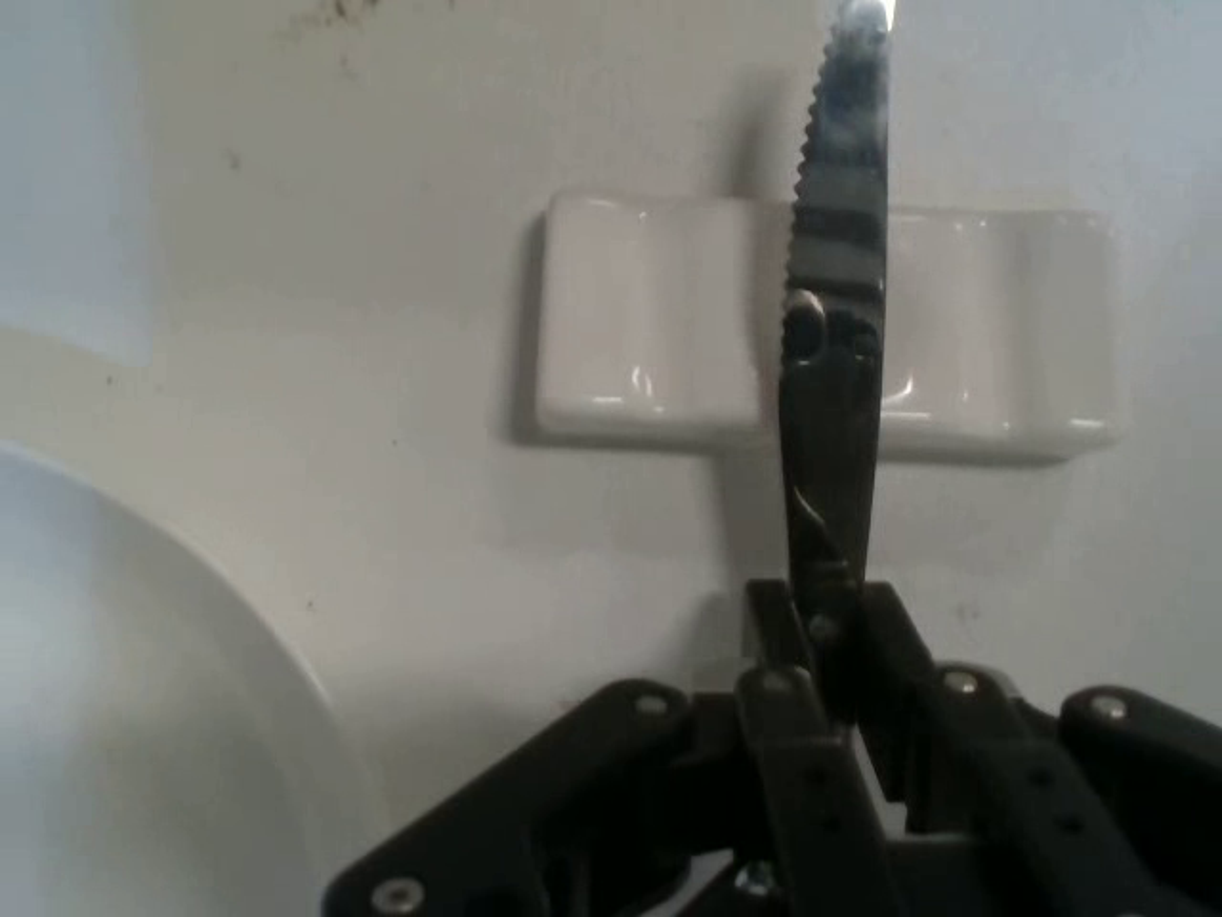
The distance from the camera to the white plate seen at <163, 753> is 19.2 centimetres.
